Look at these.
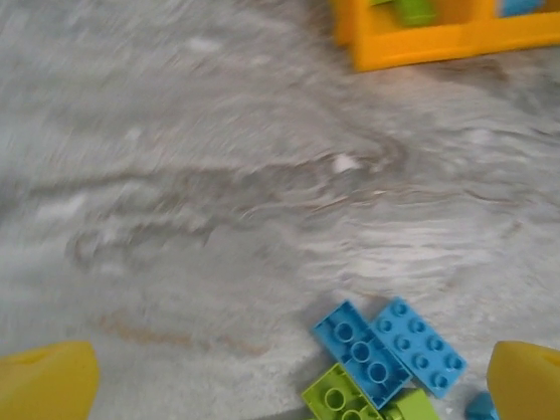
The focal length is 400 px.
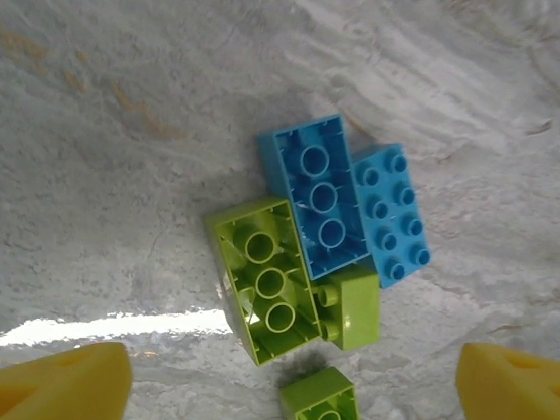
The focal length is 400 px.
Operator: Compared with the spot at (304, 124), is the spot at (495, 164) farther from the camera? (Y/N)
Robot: Y.
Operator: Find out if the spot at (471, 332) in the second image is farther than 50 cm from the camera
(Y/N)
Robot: N.
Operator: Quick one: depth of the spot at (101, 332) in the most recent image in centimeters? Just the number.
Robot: 16
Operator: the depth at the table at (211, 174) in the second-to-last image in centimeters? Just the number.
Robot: 32
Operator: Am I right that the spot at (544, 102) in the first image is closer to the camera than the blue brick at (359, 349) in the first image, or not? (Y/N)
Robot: N.
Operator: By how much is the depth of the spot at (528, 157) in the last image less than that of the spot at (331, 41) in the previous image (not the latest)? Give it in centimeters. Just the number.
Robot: 15
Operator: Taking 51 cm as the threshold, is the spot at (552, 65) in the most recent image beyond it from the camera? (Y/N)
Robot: N.
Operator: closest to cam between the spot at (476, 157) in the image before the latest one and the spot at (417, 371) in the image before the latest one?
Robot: spot at (417, 371) in the image before the latest one
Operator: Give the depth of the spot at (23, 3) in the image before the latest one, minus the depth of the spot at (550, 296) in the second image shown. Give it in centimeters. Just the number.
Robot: 11
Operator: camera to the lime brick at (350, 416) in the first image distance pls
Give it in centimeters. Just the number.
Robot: 24
